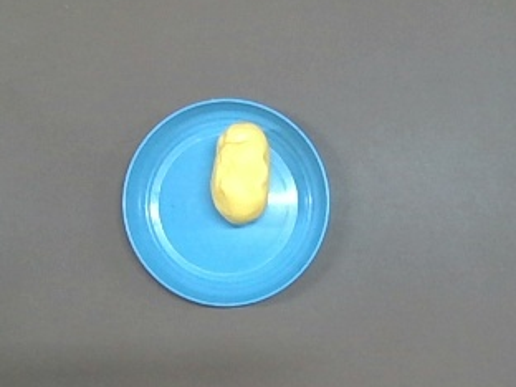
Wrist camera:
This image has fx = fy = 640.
Input: Determine the physical width of the blue plate at (214, 263). No need to be exact. Reply in plain English.
Output: The blue plate at (214, 263) measures 197 millimeters across.
Input: Find the distance between the blue plate at (214, 263) and the camera. No need to be exact. Reply in plain English.
Output: The blue plate at (214, 263) is at a depth of 625 millimeters.
